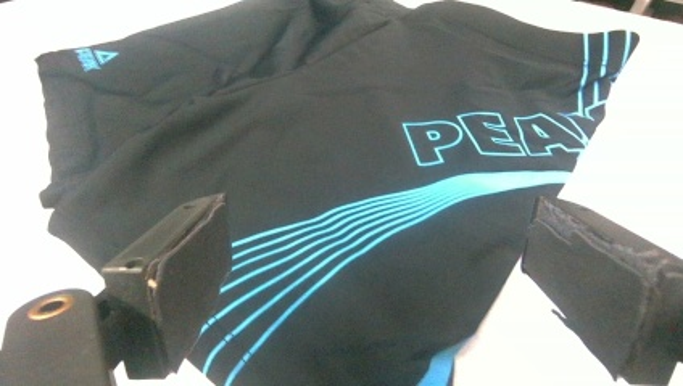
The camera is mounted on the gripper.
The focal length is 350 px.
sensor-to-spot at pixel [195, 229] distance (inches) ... 3.0
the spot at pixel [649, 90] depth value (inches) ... 9.7
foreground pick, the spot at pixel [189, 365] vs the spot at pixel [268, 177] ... spot at pixel [189, 365]
